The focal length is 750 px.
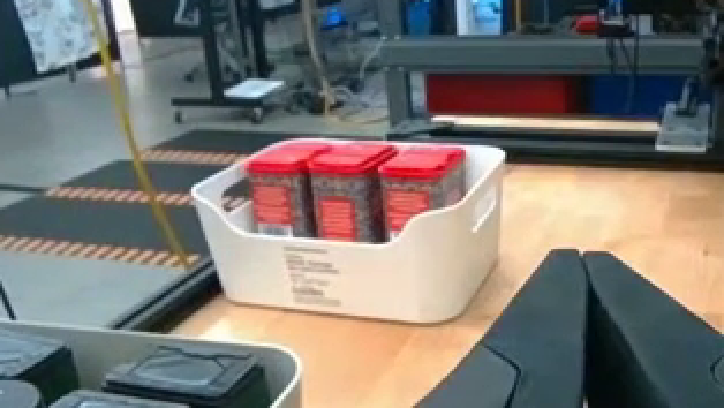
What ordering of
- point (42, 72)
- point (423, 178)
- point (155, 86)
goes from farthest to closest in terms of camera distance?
1. point (42, 72)
2. point (155, 86)
3. point (423, 178)

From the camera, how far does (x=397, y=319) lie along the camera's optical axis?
1.624ft

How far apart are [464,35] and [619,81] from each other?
0.58m

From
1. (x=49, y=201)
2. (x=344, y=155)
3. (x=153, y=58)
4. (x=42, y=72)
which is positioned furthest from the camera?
(x=42, y=72)

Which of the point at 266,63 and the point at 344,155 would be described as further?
the point at 266,63

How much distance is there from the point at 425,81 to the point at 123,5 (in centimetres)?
361.9

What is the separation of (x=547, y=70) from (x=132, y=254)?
1.60 m

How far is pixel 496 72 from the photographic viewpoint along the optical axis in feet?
8.48

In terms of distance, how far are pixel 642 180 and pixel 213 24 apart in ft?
13.81

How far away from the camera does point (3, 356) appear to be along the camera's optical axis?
343mm

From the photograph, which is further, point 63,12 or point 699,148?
point 63,12

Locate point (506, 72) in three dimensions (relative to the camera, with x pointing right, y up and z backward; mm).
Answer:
(506, 461, -2566)

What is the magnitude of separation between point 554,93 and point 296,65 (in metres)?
2.67

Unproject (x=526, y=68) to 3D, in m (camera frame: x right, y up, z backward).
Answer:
(0.561, 0.464, -2.479)

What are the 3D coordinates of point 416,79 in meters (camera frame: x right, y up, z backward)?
(0.207, 0.463, -2.775)

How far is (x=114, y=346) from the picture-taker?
356 mm

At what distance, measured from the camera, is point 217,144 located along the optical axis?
400.3cm

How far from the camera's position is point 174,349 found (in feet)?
1.09

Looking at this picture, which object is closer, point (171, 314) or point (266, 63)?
point (171, 314)

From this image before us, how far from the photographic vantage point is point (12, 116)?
5176 mm

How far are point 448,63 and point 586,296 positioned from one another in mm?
2602

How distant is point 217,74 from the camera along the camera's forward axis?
182.13 inches

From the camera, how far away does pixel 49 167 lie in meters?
4.02
